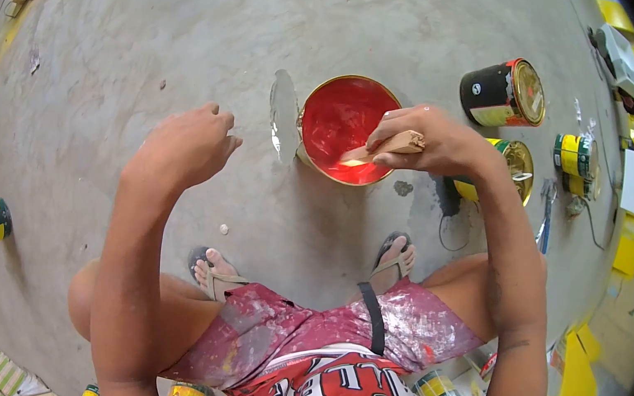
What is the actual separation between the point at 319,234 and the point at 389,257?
18.1 centimetres

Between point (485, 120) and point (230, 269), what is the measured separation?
0.74m

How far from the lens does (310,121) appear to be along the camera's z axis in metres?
0.44

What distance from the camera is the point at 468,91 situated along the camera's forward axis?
535mm

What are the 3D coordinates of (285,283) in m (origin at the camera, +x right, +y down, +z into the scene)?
(-0.075, 0.208, 0.590)

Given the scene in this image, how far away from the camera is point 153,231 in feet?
0.57

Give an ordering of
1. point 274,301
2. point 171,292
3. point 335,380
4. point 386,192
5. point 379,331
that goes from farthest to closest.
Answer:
point 386,192
point 274,301
point 379,331
point 171,292
point 335,380

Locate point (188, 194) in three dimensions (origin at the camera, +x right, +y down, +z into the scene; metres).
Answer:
(-0.285, -0.009, 0.513)

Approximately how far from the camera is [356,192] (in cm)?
57.4

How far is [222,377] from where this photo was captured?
0.29 m

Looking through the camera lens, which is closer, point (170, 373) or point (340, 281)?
point (170, 373)

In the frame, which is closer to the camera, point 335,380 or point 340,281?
point 335,380

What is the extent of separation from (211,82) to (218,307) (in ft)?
1.46

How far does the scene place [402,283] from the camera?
46.3cm

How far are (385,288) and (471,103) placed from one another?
0.53 meters

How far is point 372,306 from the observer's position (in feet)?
1.36

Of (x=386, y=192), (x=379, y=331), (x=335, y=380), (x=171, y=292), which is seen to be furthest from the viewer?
(x=386, y=192)

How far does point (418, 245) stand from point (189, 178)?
1.981 ft

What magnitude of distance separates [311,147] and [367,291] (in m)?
0.28

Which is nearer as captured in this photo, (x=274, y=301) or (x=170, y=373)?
(x=170, y=373)

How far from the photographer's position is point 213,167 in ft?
0.76

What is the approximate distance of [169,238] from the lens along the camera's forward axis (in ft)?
1.66

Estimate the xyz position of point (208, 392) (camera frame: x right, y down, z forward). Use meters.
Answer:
(-0.352, 0.668, 0.616)
